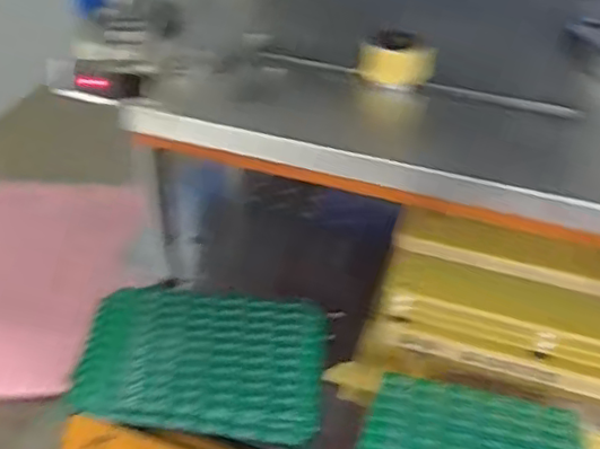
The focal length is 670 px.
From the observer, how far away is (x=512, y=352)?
1.379 ft

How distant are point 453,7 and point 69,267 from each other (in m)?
0.42

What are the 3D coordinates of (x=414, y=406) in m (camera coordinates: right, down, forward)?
(0.070, 0.114, 0.410)

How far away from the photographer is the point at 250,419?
1.267 feet

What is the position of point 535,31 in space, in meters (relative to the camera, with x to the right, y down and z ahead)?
(0.182, -0.150, 0.532)

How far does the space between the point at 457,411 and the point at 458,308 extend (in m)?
0.06

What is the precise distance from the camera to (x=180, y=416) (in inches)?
15.25

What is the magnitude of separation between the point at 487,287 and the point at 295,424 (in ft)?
0.51

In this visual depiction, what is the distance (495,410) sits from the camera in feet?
1.36

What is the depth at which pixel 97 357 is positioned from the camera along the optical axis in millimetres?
422

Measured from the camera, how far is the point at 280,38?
1.778 feet

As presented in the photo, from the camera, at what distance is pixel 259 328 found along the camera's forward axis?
1.439 ft

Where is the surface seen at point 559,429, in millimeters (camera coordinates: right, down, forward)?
(158, 125, 404)

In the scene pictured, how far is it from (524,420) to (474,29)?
0.31 m

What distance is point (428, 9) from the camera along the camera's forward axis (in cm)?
54.6

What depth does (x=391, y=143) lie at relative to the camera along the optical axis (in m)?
0.42
